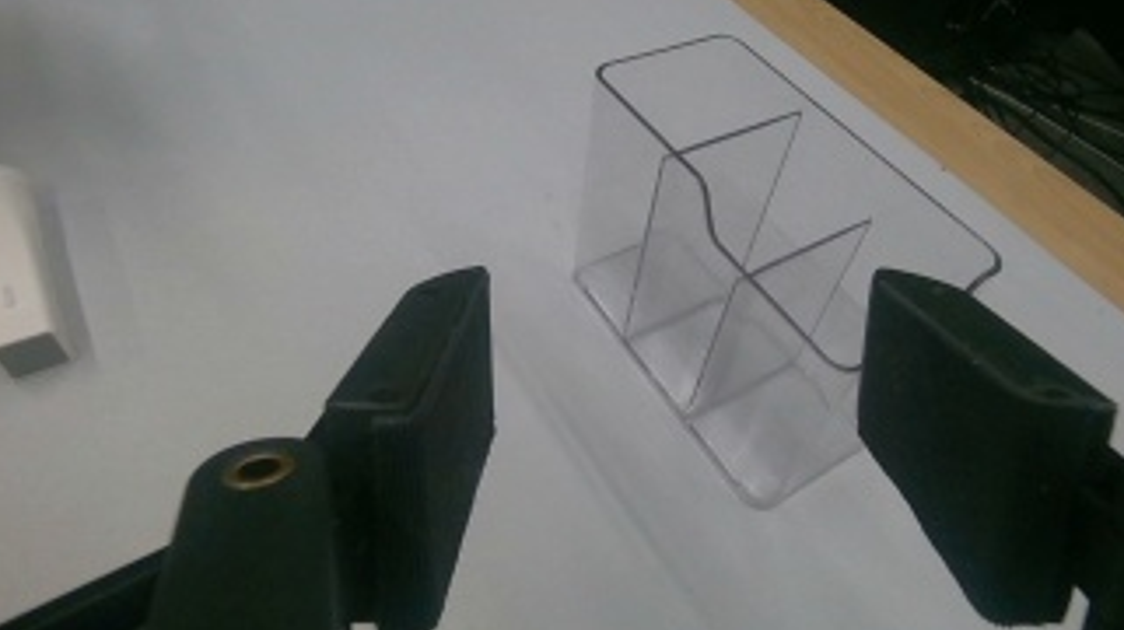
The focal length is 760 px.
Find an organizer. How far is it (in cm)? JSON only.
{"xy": [747, 211], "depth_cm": 28.2}
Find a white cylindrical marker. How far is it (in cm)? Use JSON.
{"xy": [19, 320], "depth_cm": 25.5}
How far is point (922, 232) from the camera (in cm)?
23.6
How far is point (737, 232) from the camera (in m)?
0.29
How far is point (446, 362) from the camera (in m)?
0.08
